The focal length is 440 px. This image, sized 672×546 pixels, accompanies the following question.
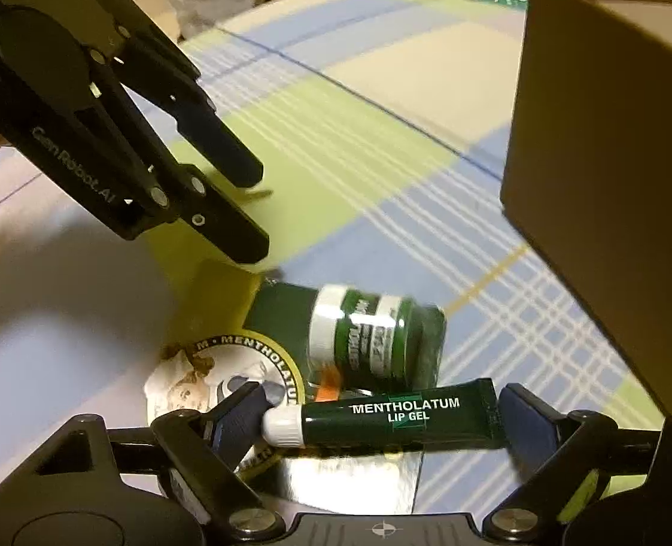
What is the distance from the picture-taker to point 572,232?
0.148 metres

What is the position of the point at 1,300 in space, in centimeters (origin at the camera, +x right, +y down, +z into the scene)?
(-19.0, 1.4, 20.1)

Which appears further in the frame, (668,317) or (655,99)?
(668,317)

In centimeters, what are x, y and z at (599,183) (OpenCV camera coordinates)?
(8.4, -3.0, 12.5)

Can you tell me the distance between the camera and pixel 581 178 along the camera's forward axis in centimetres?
13.3

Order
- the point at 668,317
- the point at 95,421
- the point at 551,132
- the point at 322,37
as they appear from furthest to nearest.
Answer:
1. the point at 322,37
2. the point at 551,132
3. the point at 668,317
4. the point at 95,421

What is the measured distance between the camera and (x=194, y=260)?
195 mm

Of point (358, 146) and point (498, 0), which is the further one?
point (498, 0)

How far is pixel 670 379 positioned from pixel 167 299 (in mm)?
196

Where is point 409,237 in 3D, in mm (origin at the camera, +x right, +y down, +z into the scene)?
(32, -15, 193)

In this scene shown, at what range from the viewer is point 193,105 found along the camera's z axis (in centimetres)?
19.0

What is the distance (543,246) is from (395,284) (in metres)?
0.064

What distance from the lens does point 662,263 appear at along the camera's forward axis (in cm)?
10.8

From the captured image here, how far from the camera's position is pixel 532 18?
12.1cm

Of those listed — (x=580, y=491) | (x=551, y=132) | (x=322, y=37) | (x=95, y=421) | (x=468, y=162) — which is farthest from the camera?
(x=322, y=37)

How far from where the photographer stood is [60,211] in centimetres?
24.0

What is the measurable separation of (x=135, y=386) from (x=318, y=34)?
312mm

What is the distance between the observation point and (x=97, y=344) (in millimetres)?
173

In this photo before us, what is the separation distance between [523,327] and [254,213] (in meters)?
0.133

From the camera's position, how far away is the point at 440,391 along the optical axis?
0.133 meters

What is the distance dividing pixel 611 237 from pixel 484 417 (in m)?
0.073

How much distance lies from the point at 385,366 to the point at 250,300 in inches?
2.53

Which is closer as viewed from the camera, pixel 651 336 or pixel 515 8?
pixel 651 336
